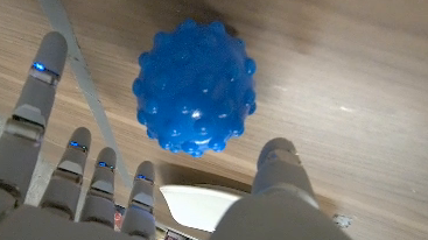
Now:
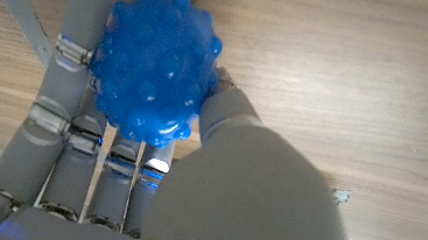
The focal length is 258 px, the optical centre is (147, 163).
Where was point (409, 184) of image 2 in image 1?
[408, 220]
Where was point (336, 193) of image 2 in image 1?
[337, 219]
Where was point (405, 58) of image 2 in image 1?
[408, 113]
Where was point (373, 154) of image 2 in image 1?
[375, 189]
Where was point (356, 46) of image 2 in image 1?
[364, 97]
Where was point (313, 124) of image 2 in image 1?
[320, 155]
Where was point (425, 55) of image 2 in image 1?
[427, 113]
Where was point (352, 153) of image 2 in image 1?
[355, 185]
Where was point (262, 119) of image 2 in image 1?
hidden
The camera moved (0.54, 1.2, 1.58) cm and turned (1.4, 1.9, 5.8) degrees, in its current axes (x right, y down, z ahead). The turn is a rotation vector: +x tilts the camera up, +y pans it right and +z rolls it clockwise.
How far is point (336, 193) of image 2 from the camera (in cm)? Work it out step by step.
In image 1: (337, 219)
Lens distortion: small, but non-square pixels can throw off triangulation
Estimated depth ≈ 25.1 cm
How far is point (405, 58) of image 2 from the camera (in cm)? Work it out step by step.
In image 1: (408, 113)
Lens distortion: small, but non-square pixels can throw off triangulation
Estimated depth ≈ 12.1 cm
